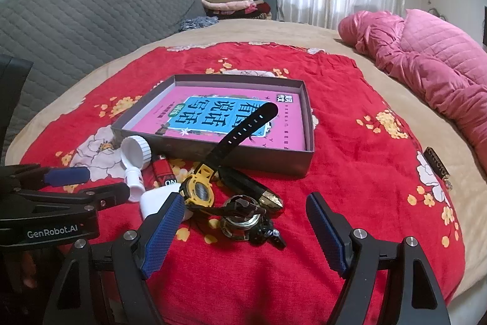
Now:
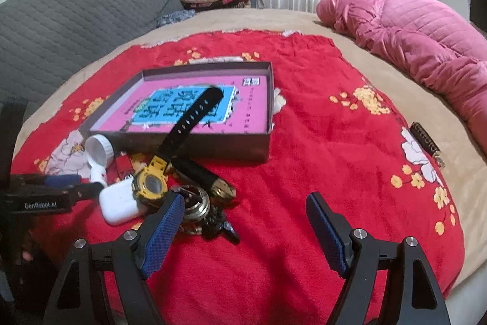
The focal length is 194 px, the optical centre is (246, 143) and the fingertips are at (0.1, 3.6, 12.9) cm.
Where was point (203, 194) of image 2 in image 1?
[256, 204]
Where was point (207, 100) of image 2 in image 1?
[262, 115]
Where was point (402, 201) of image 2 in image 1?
[416, 217]
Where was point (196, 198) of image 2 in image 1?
[251, 207]
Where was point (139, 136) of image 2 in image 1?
[177, 141]
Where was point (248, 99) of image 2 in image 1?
[284, 116]
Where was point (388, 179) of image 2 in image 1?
[405, 197]
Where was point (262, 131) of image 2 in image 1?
[301, 148]
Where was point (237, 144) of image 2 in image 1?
[278, 158]
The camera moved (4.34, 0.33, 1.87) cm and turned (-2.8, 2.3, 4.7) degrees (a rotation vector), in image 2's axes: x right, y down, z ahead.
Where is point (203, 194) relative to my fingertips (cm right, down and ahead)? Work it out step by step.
Same point in image 1: (256, 204)
Lens distortion: small
Corrected for the turn = (256, 204) rotated by (2.8, -2.3, -4.7) degrees = (253, 193)
Parallax in x = 253 - 203 = 50 px
Pixels from centre = 253 - 246 = 7 px
Depth = (focal length * move right - pixels from centre * move ahead) / parallax = (194 * 4.34 - 7 * 1.87) / 50 = (841.96 - 13.09) / 50 = 828.87 / 50 = 16.6 cm
Right of the camera ~ -3.8 cm
Down from the camera ~ 4.5 cm
Offset = (right, down, depth) - fingertips = (-3.8, 4.5, 16.6) - (0.1, 3.6, 12.9) = (-3.9, 0.9, 3.7) cm
Between the fingers? no
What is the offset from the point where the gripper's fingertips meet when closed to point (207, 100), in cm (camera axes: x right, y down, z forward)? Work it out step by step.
Same point in image 1: (262, 115)
Lens distortion: small
Corrected for the turn = (262, 115) rotated by (2.8, -2.3, -4.7) degrees = (252, 104)
Parallax in x = 252 - 207 = 45 px
Pixels from centre = 252 - 246 = 6 px
Depth = (focal length * move right - pixels from centre * move ahead) / parallax = (194 * 4.34 - 6 * 1.87) / 45 = (841.96 - 11.22) / 45 = 830.74 / 45 = 18.5 cm
Right of the camera ~ -3.9 cm
Down from the camera ~ -4.2 cm
Offset = (right, down, depth) - fingertips = (-3.9, -4.2, 18.5) - (0.1, 3.6, 12.9) = (-4.0, -7.8, 5.6) cm
Between the fingers? no
